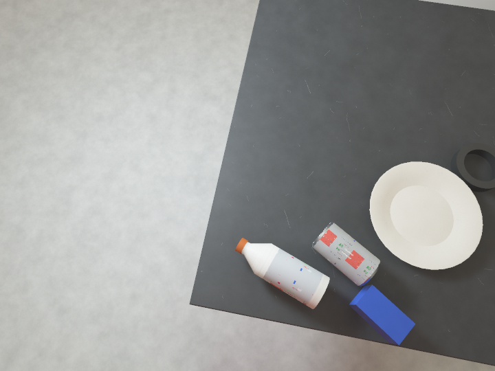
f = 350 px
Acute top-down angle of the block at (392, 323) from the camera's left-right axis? 44 deg.
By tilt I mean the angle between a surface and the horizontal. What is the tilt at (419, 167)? 22 deg.
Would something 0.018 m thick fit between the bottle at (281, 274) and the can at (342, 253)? Yes.
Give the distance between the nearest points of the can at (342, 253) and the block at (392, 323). 0.010 m.
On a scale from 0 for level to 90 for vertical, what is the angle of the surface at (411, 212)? 0 deg.
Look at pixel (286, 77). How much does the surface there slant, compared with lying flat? 0 deg.
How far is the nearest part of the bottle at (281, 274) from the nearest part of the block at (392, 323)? 0.062 m.
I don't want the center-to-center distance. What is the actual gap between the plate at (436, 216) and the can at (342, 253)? 0.036 m.
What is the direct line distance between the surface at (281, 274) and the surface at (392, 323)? 0.219 m.
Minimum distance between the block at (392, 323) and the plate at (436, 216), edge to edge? 0.085 m.
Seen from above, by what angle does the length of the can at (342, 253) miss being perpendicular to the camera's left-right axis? 47 deg.
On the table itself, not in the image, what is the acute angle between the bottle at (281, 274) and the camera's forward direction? 58 deg.
